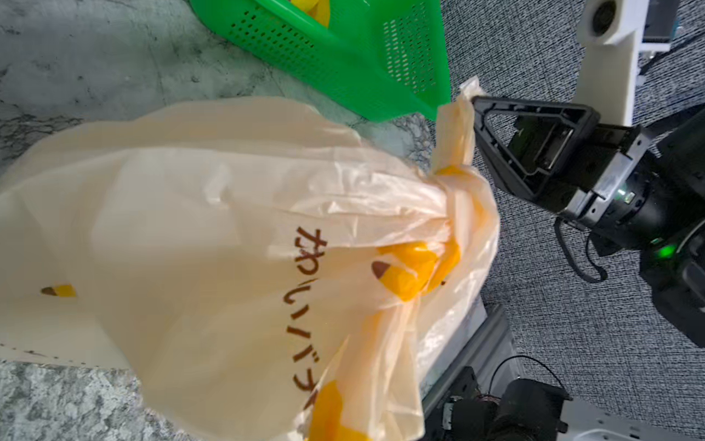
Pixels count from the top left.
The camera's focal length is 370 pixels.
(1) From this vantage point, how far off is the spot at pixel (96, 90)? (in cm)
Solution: About 27.2 cm.
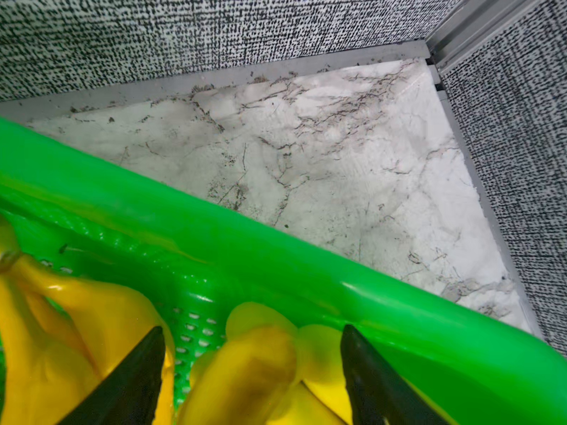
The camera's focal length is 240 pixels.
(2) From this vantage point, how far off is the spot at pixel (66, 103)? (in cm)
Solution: About 15.4 cm.
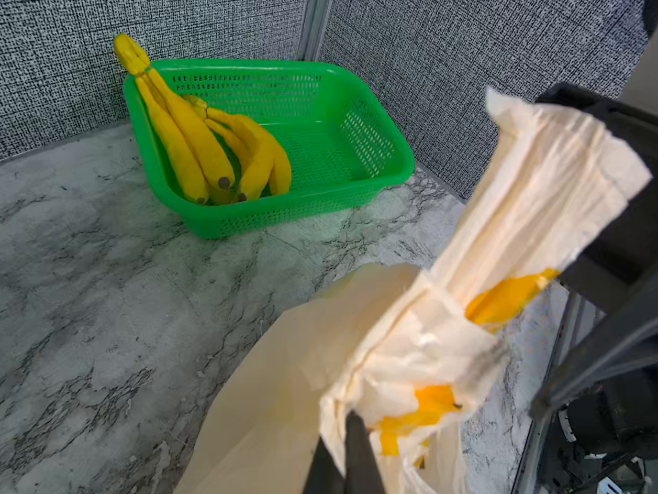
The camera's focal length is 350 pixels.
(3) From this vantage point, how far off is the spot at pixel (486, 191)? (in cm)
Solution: About 9.3 cm.
